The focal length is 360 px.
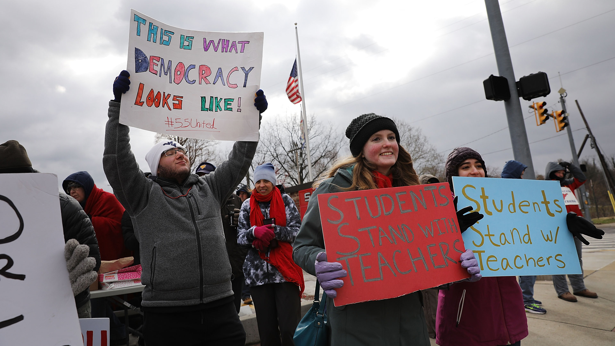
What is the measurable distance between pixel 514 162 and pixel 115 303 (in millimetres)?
4860

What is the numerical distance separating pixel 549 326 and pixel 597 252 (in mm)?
8986

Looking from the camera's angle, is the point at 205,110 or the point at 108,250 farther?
the point at 108,250

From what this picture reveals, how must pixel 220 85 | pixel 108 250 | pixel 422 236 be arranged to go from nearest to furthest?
pixel 422 236, pixel 220 85, pixel 108 250

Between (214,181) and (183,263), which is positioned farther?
(214,181)

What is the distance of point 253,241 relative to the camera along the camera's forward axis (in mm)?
3674

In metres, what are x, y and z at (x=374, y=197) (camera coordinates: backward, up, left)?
(-1.79, -0.12, -0.33)

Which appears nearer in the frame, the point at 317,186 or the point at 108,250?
the point at 317,186

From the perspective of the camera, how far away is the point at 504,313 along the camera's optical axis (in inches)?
85.7

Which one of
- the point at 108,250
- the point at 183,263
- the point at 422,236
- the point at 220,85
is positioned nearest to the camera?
the point at 422,236

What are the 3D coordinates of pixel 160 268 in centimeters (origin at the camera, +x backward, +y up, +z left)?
(-218, -58, 90)

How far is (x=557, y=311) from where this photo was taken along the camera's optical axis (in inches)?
191

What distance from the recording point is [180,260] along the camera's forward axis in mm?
2209

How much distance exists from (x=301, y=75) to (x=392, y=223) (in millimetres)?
18401

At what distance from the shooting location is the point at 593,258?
31.2 ft

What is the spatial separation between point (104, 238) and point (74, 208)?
2.03 metres

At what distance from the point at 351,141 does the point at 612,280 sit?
7.13 meters

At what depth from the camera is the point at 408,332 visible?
173 centimetres

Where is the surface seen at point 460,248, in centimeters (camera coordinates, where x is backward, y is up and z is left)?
(-188, -40, -81)

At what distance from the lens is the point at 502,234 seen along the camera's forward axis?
216cm

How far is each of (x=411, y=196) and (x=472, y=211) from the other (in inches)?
21.0

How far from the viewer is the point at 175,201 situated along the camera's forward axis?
2371mm

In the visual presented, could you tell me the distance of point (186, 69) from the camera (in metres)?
2.57
